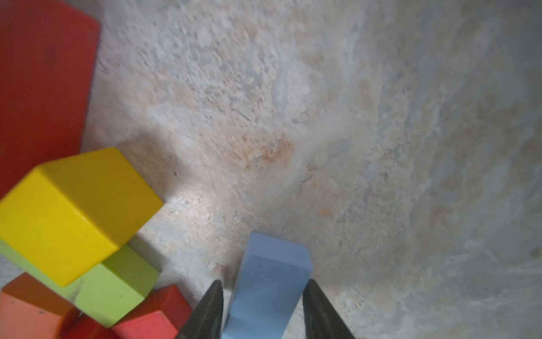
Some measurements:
* **range to the green brick at (117, 281) from gripper tips:** 6.7 cm
* **the yellow cube at (73, 211) side relative to gripper (left/right):** Left
* **tool-frame planar fingertip move to the red brick at (44, 73):** Left by 6.7 cm / up by 8.9 cm
